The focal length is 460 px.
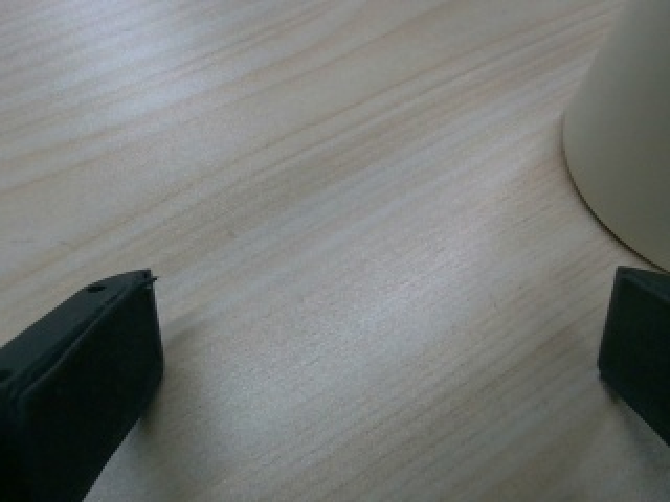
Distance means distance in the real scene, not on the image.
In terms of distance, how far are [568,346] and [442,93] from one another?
7.8cm

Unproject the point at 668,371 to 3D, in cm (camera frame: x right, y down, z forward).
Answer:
(5.2, 1.9, 6.9)

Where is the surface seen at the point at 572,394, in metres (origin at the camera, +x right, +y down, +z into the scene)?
(0.050, 0.030, 0.093)

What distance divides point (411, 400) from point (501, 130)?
3.08 inches

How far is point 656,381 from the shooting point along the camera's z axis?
71 millimetres

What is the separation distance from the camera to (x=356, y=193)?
0.381 feet

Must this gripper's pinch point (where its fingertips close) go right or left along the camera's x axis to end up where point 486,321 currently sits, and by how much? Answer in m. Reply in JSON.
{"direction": "right", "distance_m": 0.022}

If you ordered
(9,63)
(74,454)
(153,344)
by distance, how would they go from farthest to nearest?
(9,63) → (153,344) → (74,454)

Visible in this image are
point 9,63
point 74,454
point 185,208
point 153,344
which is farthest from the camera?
point 9,63

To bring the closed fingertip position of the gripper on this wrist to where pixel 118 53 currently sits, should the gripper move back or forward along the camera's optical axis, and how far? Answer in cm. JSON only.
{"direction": "forward", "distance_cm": 2.7}

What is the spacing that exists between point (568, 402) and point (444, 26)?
0.12 metres

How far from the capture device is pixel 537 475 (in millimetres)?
87

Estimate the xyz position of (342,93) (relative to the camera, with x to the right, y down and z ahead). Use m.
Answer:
(0.002, -0.046, 0.132)

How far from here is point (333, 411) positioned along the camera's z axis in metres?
0.09

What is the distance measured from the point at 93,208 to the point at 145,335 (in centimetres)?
5.0

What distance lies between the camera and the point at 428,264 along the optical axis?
0.11m

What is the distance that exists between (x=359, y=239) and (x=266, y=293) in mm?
25

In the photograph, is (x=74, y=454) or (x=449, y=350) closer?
(x=74, y=454)

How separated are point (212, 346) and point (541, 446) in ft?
0.23

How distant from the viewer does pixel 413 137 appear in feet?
0.41

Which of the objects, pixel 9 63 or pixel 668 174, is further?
pixel 9 63

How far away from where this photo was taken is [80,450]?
2.52 inches

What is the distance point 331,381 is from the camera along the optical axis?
9.5 centimetres

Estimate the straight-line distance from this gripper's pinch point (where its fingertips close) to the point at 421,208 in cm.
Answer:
2.1

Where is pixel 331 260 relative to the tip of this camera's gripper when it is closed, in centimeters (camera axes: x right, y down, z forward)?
(-1.2, -0.5, -0.6)

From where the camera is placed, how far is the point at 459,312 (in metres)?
0.10
